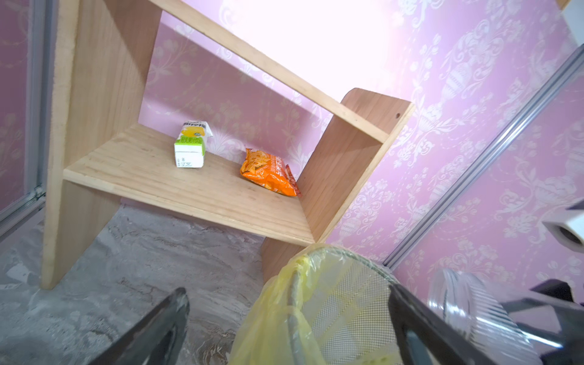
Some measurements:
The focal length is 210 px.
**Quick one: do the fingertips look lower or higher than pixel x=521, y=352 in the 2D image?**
higher

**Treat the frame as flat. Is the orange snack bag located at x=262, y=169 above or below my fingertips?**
above

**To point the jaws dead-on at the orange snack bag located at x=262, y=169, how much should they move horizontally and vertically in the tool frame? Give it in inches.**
2.2 inches to the left, 3.5 inches down

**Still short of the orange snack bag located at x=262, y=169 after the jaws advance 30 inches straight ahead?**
nope

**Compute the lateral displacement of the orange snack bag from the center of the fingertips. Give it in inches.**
2.2 inches to the left

